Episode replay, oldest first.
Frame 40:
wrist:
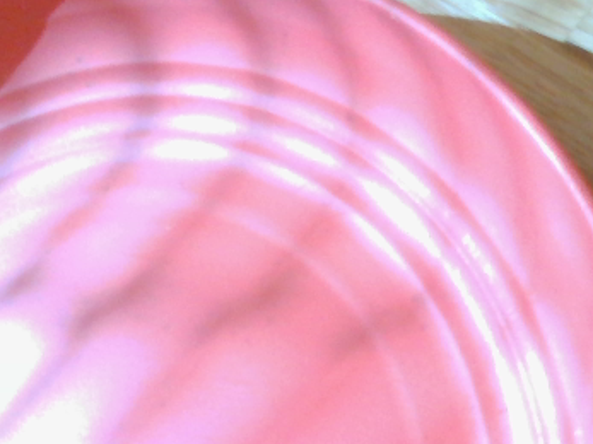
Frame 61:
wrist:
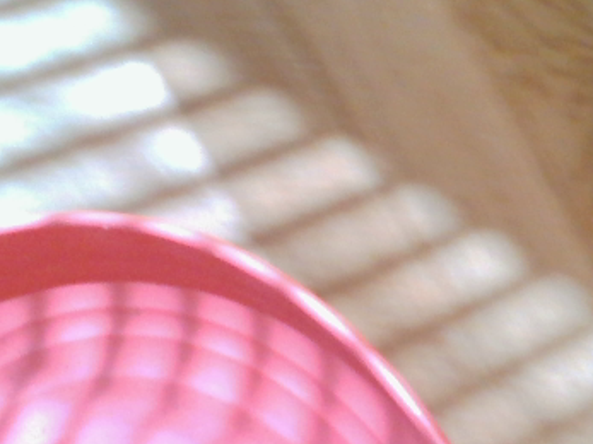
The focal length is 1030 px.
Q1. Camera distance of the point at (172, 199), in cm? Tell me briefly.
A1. About 32.5cm from the camera.

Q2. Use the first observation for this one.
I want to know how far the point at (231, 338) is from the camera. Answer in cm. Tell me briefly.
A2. About 21.1cm.

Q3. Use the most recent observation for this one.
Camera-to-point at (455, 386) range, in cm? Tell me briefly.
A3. Approximately 34.1cm.

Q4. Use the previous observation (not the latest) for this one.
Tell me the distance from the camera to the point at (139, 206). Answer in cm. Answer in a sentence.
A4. The depth is 22.5cm.

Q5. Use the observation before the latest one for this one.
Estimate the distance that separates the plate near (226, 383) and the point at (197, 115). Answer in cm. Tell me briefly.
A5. Approximately 5.8cm.

